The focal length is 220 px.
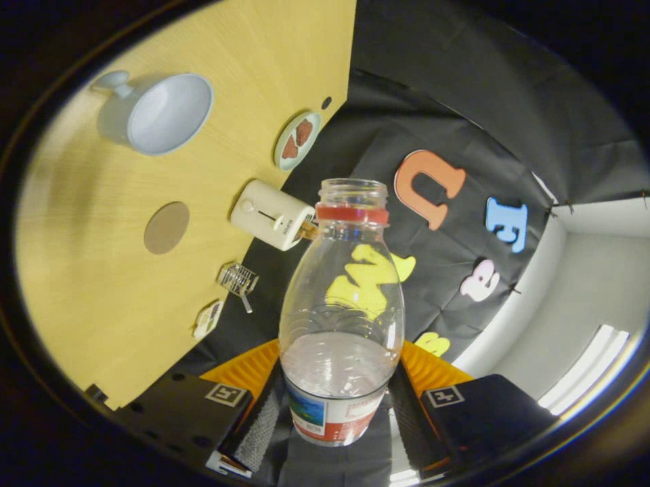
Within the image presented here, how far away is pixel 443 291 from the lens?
942 mm

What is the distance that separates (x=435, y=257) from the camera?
903 mm

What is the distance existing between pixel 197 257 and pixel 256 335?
662 mm

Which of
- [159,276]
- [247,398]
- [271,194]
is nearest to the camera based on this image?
[247,398]

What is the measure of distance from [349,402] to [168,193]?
387 millimetres

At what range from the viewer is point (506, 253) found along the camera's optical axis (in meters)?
0.921

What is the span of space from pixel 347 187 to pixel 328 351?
0.081 meters

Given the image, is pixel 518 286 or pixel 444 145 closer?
pixel 444 145

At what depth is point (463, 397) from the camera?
0.168 feet

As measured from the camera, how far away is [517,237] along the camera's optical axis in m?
0.900

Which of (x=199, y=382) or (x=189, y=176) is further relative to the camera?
(x=189, y=176)

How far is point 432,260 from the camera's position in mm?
906

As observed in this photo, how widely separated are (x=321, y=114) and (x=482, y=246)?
3.230 ft

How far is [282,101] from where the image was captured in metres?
0.388

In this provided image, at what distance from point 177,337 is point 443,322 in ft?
3.958

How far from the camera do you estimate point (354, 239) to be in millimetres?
95

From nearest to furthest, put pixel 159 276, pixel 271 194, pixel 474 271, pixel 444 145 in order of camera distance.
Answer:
pixel 159 276 < pixel 271 194 < pixel 444 145 < pixel 474 271

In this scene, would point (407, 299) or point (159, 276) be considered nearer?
point (159, 276)

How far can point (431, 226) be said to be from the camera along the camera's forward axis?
87.1cm

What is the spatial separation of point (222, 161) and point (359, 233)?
39.5cm

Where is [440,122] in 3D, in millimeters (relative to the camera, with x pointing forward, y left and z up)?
(744, -497, 624)

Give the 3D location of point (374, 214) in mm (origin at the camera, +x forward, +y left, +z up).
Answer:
(93, -21, 14)

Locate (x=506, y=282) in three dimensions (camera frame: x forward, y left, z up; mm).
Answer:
(959, -1060, -251)
